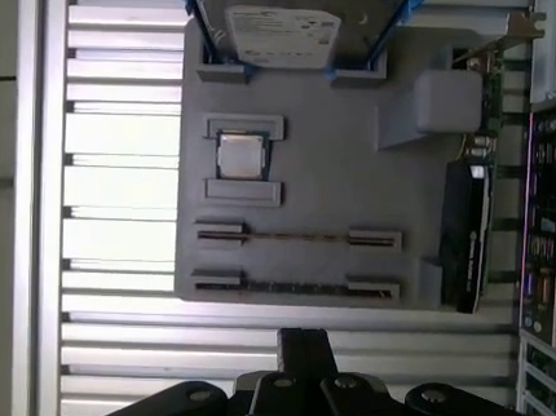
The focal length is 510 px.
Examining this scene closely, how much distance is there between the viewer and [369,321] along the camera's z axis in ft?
1.26

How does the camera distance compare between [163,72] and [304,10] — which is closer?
[304,10]

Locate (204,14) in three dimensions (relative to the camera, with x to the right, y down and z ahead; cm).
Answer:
(-3.8, -10.0, 25.9)

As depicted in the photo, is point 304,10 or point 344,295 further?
point 344,295

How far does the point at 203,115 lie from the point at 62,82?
11.0 centimetres

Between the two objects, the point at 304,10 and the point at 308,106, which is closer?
the point at 304,10

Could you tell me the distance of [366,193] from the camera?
1.218ft

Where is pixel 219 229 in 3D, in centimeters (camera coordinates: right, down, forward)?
(-4.2, 1.5, 36.1)

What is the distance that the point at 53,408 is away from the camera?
0.39m

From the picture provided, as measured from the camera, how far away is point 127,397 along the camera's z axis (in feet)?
1.27

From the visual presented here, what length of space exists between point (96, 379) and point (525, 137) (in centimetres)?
36.8

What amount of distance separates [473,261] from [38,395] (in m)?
0.33

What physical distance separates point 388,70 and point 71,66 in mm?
233

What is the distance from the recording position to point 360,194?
371 mm

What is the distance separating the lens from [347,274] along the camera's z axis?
14.72 inches

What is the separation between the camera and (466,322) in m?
0.39

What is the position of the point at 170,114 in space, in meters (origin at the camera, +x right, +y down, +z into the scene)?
(-0.080, -0.069, 0.373)

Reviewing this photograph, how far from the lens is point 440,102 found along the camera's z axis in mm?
233

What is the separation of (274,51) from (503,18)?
18.4 centimetres

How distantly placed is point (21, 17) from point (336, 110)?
24.3 centimetres

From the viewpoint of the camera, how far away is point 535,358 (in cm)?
35.5
